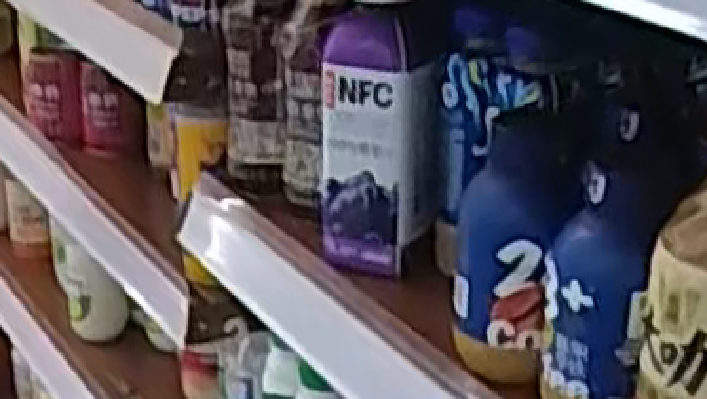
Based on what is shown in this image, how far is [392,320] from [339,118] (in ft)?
0.440

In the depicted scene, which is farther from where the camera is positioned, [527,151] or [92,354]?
[92,354]

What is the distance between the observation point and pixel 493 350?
0.696 metres

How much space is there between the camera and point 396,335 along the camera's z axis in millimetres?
781

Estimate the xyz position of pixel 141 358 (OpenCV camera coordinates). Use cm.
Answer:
(-25.8, 19.4, 158.3)

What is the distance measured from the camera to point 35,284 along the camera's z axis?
1906mm

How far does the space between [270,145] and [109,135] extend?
50.2 cm

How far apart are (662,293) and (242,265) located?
467mm

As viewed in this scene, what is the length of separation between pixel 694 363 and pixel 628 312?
0.212ft

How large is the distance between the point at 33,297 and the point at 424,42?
1252mm

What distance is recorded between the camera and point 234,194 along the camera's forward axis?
99.7 cm

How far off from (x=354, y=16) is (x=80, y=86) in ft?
2.180

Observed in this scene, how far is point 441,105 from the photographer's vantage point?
31.37 inches

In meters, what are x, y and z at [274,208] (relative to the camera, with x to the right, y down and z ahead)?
(-0.056, 0.006, 0.937)

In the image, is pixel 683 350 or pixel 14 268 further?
pixel 14 268

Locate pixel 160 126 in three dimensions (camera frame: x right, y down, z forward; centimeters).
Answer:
(-19.0, -7.2, 128.6)

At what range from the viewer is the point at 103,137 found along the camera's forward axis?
4.639 feet

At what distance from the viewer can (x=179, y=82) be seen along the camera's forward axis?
1.003 metres

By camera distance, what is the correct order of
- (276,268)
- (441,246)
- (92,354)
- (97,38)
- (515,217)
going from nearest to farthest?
(515,217), (441,246), (276,268), (97,38), (92,354)

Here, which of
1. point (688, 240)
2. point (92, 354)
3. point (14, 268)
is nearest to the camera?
point (688, 240)

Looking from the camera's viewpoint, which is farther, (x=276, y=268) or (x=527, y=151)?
(x=276, y=268)

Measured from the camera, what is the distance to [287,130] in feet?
3.034

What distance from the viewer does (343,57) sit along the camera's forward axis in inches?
32.30
